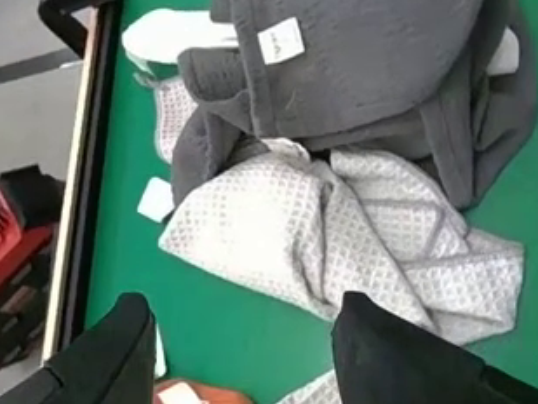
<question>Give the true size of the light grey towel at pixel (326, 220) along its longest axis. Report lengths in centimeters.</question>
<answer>24.2</answer>
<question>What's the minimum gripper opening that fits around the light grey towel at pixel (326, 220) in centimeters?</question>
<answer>12.3</answer>
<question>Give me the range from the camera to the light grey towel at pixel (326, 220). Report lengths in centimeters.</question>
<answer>39.8</answer>
